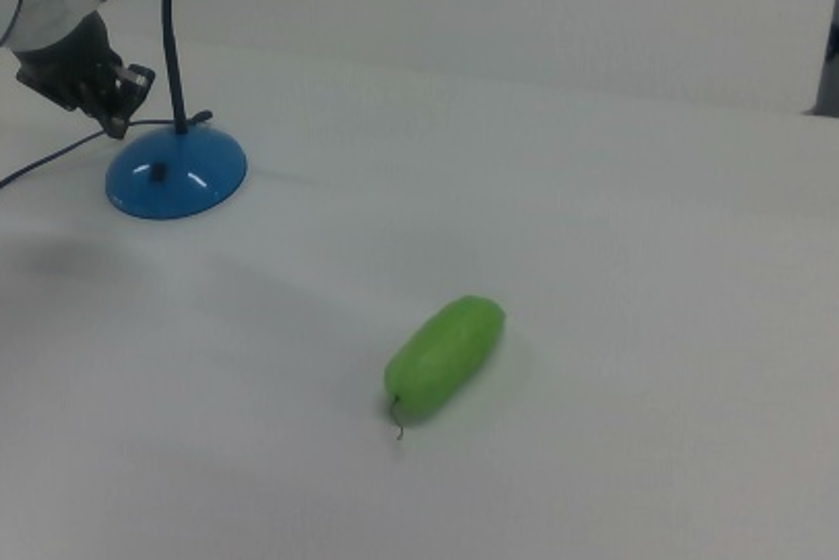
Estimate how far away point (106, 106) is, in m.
1.06
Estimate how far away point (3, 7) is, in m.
0.85
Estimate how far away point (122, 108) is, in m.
1.05
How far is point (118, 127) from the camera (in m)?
1.10
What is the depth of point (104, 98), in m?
1.06
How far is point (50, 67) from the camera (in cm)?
97.9
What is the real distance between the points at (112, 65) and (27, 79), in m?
0.09
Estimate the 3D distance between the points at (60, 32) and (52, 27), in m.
0.009
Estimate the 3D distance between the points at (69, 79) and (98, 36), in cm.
4.1
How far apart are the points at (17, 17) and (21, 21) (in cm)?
0.6
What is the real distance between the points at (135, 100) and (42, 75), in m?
0.08
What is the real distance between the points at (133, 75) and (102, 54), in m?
0.04
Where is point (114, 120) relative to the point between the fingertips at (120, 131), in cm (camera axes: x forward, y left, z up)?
-3.0, 0.2, 1.0
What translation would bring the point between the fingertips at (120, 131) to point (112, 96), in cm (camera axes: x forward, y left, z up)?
-4.1, 0.2, 3.1
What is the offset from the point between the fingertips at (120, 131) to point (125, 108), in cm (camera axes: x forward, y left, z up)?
-7.0, -1.2, 2.0
